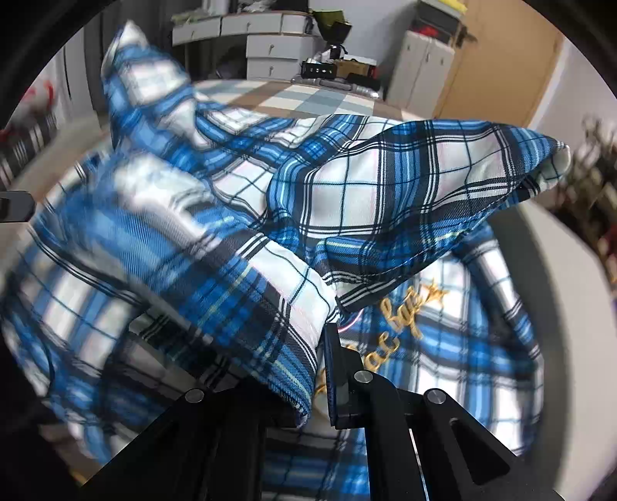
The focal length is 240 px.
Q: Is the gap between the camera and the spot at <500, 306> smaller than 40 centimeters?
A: Yep
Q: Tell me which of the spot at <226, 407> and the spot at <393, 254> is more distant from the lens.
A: The spot at <393, 254>
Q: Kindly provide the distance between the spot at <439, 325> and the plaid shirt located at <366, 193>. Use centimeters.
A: Approx. 10.7 centimeters
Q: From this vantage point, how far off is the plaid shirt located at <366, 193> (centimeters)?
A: Approx. 14.4 centimeters
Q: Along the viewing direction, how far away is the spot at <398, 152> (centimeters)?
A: Approx. 13.4 centimeters
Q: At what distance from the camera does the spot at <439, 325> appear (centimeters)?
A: Approx. 15.4 centimeters
